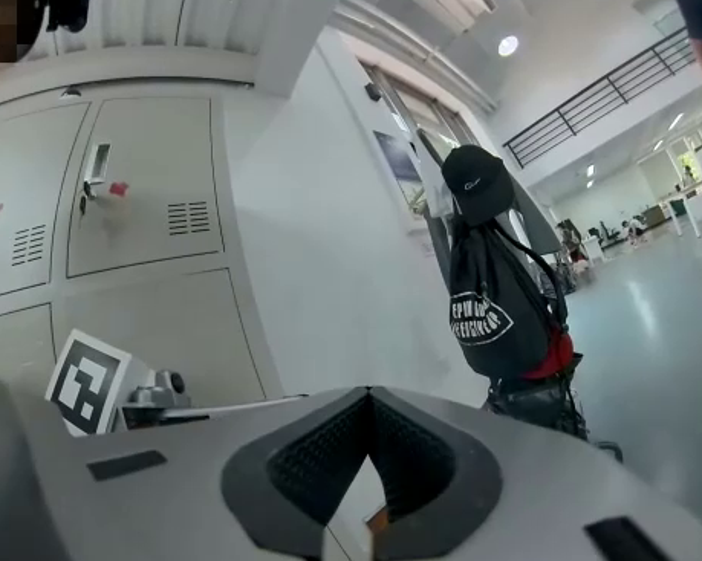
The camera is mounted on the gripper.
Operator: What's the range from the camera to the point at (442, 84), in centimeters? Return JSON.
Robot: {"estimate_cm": 361.2}
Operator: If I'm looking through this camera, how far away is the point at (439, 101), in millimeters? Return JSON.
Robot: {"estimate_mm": 3933}
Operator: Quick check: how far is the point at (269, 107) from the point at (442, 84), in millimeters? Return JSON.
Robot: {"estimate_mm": 4493}
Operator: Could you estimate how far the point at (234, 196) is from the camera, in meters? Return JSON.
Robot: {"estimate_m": 0.883}
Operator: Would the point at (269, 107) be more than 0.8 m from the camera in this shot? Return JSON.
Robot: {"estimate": true}
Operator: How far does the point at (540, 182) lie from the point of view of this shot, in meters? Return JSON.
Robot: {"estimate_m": 4.196}
